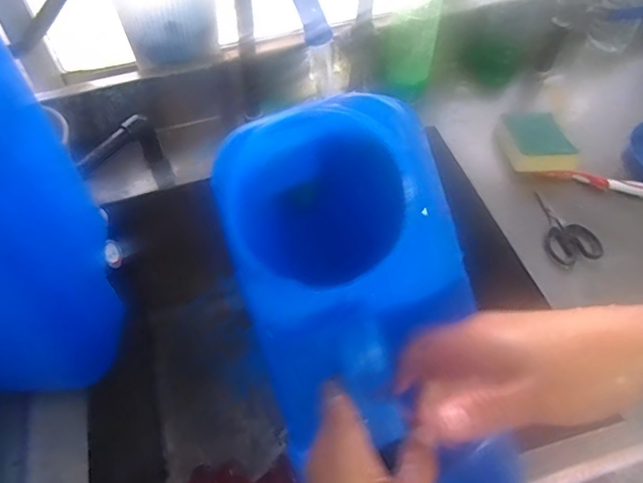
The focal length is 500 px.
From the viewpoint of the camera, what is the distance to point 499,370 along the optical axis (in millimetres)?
280

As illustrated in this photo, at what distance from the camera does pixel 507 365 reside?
0.28 m

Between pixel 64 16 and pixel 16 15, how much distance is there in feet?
0.22

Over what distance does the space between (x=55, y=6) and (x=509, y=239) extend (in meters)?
0.69

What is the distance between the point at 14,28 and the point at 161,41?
0.760 ft

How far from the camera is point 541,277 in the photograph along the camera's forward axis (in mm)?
621

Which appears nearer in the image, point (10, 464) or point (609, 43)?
point (10, 464)

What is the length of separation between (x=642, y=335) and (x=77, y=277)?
0.39 m

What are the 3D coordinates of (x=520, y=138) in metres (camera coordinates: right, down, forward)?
(0.265, -0.142, 0.695)

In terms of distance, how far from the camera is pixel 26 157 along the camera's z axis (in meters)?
0.33

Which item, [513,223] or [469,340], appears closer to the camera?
[469,340]

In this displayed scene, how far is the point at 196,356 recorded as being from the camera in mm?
868

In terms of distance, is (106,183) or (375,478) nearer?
(375,478)

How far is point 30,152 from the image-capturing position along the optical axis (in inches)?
13.24

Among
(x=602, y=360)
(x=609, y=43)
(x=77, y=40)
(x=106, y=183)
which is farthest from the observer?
(x=106, y=183)

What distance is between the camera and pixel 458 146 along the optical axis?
739 millimetres

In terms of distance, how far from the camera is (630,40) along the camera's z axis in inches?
32.41

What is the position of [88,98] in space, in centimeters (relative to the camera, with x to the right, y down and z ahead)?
(-31.8, -19.5, 63.3)

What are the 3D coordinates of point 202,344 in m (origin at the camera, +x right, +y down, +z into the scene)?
(-0.211, 0.176, 0.875)

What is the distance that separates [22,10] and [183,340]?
22.60 inches

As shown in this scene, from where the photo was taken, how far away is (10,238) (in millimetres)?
322

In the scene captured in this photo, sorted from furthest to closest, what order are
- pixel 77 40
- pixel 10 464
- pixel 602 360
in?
1. pixel 77 40
2. pixel 10 464
3. pixel 602 360

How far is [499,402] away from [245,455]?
0.66 metres
